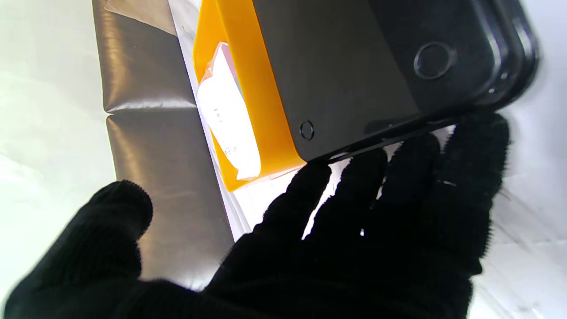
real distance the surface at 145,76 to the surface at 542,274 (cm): 65
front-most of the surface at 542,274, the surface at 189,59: surface at 542,274
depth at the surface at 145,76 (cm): 54
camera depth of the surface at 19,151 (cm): 40
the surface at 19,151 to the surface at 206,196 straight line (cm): 32
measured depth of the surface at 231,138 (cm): 23
